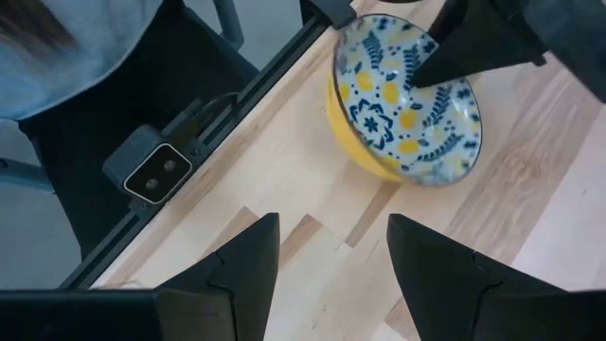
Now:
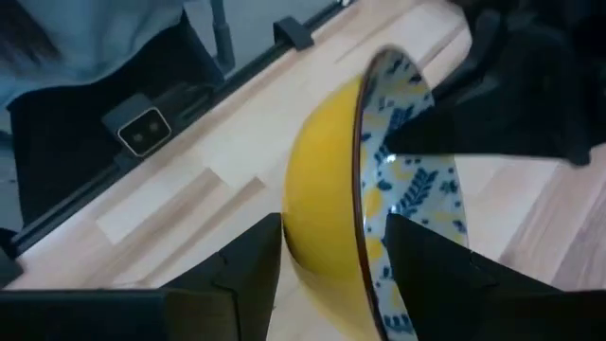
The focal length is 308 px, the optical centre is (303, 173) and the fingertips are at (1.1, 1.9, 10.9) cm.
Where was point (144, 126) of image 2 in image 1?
[156, 168]
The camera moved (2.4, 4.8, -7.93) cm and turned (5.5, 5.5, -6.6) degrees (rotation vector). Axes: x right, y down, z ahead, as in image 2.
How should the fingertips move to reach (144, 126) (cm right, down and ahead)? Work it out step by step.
Same point in image 1: (156, 168)
Lens distortion: small
With the camera's turn undone = (156, 168) rotated by (-5.5, -5.5, 6.6) degrees = (118, 179)
Shift in y = 179 − 126 = 53 px
Pixels from centre = 179 − 173 = 6 px
Depth = (focal length × move down − pixels from centre × move ahead) / shift = (308 × 4.8 − 6 × (-7.93)) / 53 = (1478.4 − (-47.58)) / 53 = 1525.98 / 53 = 28.8 cm
Right of the camera ≈ -15.0 cm
Down from the camera ≈ -4.4 cm
From the fingertips = (right, down, depth) − fingertips = (-15.0, -4.4, 28.8) − (1.1, 1.9, 10.9) = (-16.1, -6.3, 17.9) cm
Is that point where the fingertips would close? no
